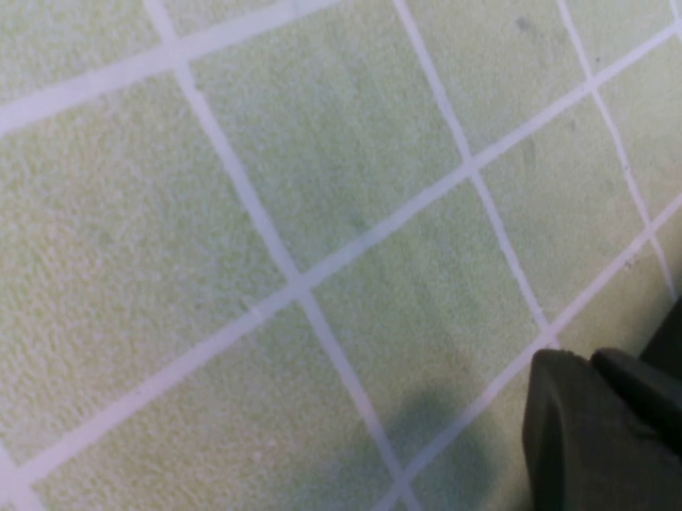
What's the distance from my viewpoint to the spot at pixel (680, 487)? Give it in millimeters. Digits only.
71

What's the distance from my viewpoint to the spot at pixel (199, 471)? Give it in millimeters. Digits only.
155

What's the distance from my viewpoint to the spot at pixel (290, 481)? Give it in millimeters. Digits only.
167

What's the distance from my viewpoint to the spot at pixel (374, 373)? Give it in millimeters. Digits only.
183

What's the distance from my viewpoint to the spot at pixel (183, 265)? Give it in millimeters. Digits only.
156

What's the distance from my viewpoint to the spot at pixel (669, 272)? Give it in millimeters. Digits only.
268

